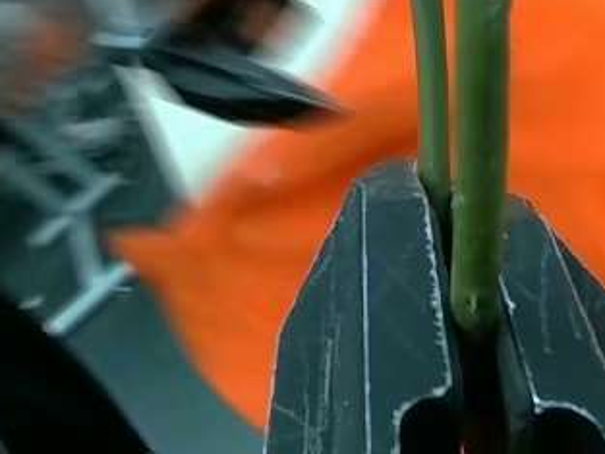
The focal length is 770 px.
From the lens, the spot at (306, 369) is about 2.6 inches away.
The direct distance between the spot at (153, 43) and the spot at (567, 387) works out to 8.0 inches.
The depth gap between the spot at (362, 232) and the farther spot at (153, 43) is 6.5 inches.
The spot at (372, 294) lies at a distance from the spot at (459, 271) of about 0.3 inches.
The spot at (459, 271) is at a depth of 2.6 inches.
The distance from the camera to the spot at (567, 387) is 2.4 inches.
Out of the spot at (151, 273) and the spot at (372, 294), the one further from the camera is the spot at (151, 273).
